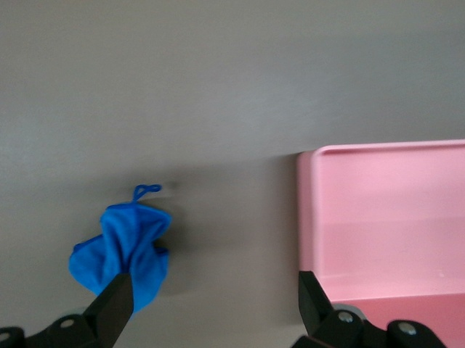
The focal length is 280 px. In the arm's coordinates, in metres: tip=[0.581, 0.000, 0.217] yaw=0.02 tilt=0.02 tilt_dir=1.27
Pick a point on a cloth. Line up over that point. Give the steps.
Cloth: at (129, 245)
Where the gripper would land: (223, 203)
Error right in the image ≈ -0.113 m
Error up in the image ≈ -0.040 m
Image right, in the arm's axes = (cos(yaw), sin(yaw)) = (cos(0.02), sin(0.02)) = (1.000, 0.020)
Image up, in the arm's axes = (-sin(yaw), cos(yaw)) = (-0.020, 1.000)
Move = error right × image right + error up × image up = -0.113 × (1.000, 0.020) + (-0.040) × (-0.020, 1.000) = (-0.112, -0.042) m
New position = tip + move = (0.581, 0.000) + (-0.112, -0.042) = (0.469, -0.042) m
Length of the move = √((-0.112)² + (-0.042)²) = 0.120 m
Lined up already (within 0.02 m)? 0.120 ≥ 0.02, so no
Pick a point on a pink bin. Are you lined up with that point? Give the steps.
Pink bin: at (384, 217)
Where the gripper would land: (223, 203)
Error right in the image ≈ 0.223 m
Error up in the image ≈ -0.025 m
Image right, in the arm's axes = (cos(yaw), sin(yaw)) = (cos(0.02), sin(0.02)) = (1.000, 0.020)
Image up, in the arm's axes = (-sin(yaw), cos(yaw)) = (-0.020, 1.000)
Move = error right × image right + error up × image up = 0.223 × (1.000, 0.020) + (-0.025) × (-0.020, 1.000) = (0.224, -0.021) m
New position = tip + move = (0.581, 0.000) + (0.224, -0.021) = (0.805, -0.021) m
Length of the move = √(0.224² + (-0.021)²) = 0.225 m
Lined up (within 0.02 m)? 0.225 ≥ 0.02, so no
